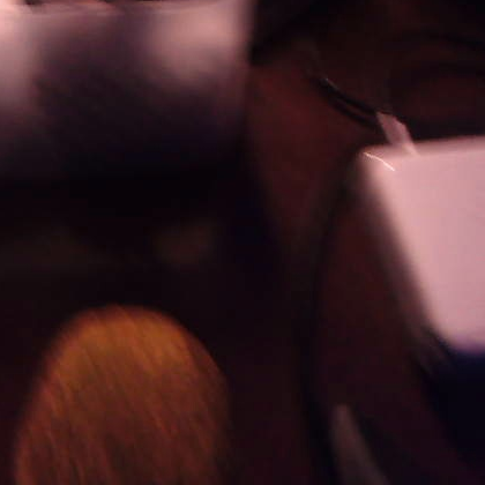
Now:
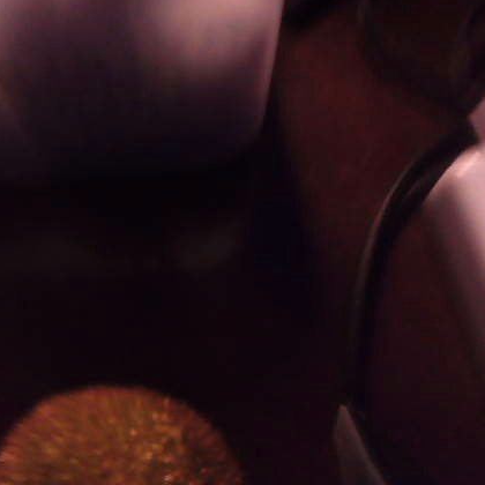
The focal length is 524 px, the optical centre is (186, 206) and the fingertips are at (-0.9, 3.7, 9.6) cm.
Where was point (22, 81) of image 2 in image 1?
[50, 92]
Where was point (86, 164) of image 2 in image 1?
[92, 165]
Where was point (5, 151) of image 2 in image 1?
[28, 152]
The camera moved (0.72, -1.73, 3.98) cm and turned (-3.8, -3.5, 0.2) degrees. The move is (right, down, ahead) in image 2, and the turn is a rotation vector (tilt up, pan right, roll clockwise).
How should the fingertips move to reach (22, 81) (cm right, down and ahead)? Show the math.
In image 1: (50, 92)
Lens distortion: small
Without the rotation = (50, 92) rotated by (3.8, 3.5, -0.2) degrees = (81, 57)
Shift in x = 81 - 22 = 59 px
Pixels from centre = 81 - 186 = -105 px
Depth = (focal length * move right - pixels from centre * move ahead) / shift = (524 * 0.72 - (-105) * 3.98) / 59 = (377.28 - (-417.9)) / 59 = 795.18 / 59 = 13.5 cm
Right of the camera = (x - centre x) * depth / focal length = (22 - 186) * 13.5 / 524 = -4.2 cm
Down from the camera = (y - centre y) * depth / focal length = (81 - 206) * 13.5 / 524 = -3.2 cm
From the fingertips = (right, down, depth) - fingertips = (-4.2, -3.2, 13.5) - (-0.9, 3.7, 9.6) = (-3.3, -6.9, 3.9) cm
Would the fingertips close on that exact spot? no
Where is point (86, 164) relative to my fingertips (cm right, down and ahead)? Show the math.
In image 1: (92, 165)
Lens distortion: small
Without the rotation = (92, 165) rotated by (3.8, 3.5, -0.2) degrees = (124, 131)
Shift in x = 124 - 86 = 38 px
Pixels from centre = 124 - 186 = -62 px
Depth = (focal length * move right - pixels from centre * move ahead) / shift = (524 * 0.72 - (-62) * 3.98) / 38 = (377.28 - (-246.76)) / 38 = 624.04 / 38 = 16.4 cm
Right of the camera = (x - centre x) * depth / focal length = (86 - 186) * 16.4 / 524 = -3.1 cm
Down from the camera = (y - centre y) * depth / focal length = (164 - 206) * 16.4 / 524 = -1.3 cm
From the fingertips = (right, down, depth) - fingertips = (-3.1, -1.3, 16.4) - (-0.9, 3.7, 9.6) = (-2.2, -5.0, 6.8) cm
Would the fingertips close on that exact spot? no
